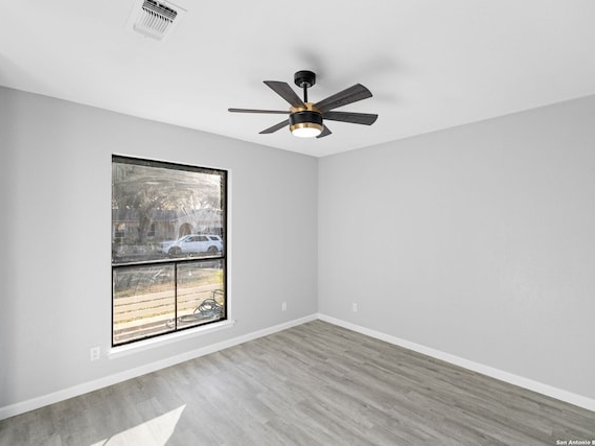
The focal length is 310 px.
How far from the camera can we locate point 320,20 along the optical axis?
1.68 metres

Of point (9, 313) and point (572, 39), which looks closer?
point (572, 39)

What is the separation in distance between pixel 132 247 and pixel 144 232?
19cm

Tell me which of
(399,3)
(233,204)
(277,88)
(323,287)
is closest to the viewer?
(399,3)

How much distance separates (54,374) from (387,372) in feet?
10.0

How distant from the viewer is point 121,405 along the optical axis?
2697 mm

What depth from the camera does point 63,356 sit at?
9.22 feet

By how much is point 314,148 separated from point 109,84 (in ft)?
8.36

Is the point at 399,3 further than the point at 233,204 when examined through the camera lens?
No

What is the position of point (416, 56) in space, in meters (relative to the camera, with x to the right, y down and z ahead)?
(0.79, -1.09, 2.00)

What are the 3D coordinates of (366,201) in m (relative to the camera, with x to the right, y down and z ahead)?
(0.96, -0.30, 4.25)

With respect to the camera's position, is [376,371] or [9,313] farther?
[376,371]

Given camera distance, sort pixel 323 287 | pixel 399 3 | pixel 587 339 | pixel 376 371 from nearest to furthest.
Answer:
pixel 399 3 → pixel 587 339 → pixel 376 371 → pixel 323 287

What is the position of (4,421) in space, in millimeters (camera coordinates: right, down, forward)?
(-2256, 1538, 2509)

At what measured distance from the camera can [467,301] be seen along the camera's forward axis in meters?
3.22

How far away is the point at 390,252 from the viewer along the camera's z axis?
396cm

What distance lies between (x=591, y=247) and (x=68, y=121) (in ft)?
15.2

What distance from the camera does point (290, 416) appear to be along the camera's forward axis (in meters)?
2.50

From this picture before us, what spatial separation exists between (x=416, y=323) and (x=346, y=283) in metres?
1.15

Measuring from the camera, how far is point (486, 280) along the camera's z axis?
308 cm

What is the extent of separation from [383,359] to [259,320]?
168 cm

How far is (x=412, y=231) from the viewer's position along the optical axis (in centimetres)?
372

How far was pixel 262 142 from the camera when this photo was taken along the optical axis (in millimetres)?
4136
